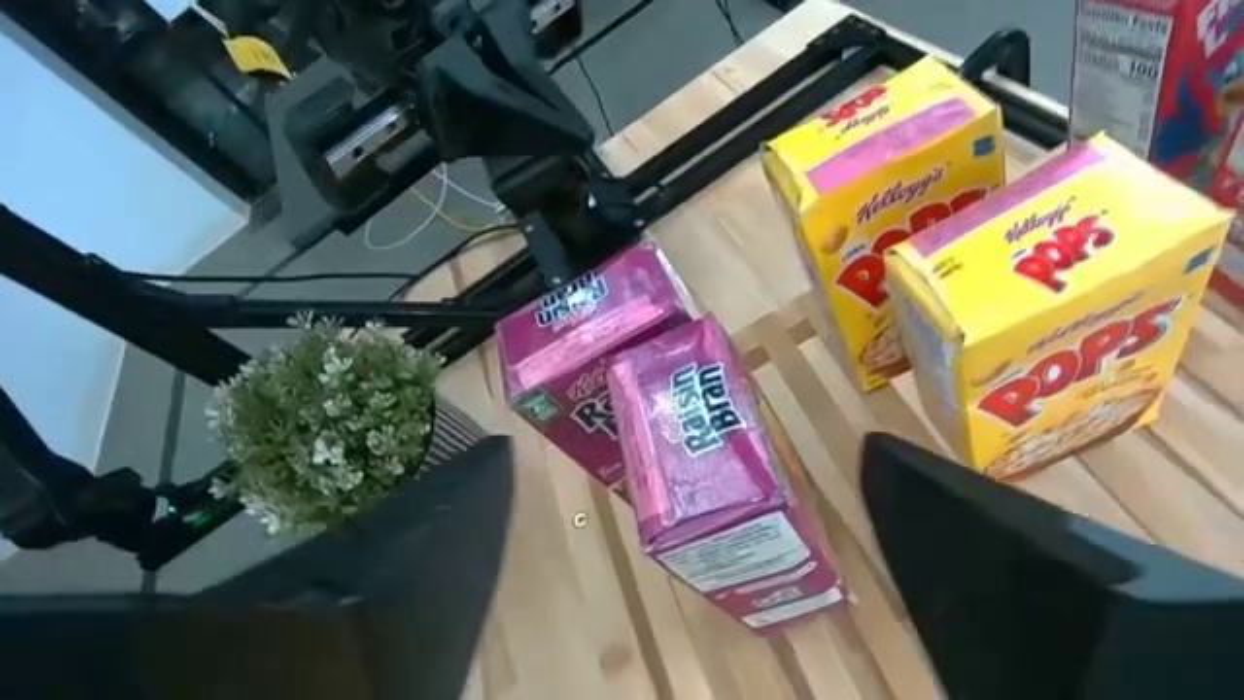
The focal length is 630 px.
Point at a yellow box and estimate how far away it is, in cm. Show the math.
Location: (897, 158)
Edge pixels: (808, 265), (1004, 176)
Apparent span = sqrt((1004 - 808)^2 + (265 - 176)^2) = 215 px
Real span ≈ 7.3 cm
Distance from the camera = focal length * real span / apparent span = 630 * 7.3 / 215 = 21.4 cm
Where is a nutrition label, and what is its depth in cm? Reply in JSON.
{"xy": [1120, 32], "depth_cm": 20.9}
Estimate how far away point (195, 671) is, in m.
0.039
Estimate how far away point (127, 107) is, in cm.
278.1
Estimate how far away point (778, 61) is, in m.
0.706
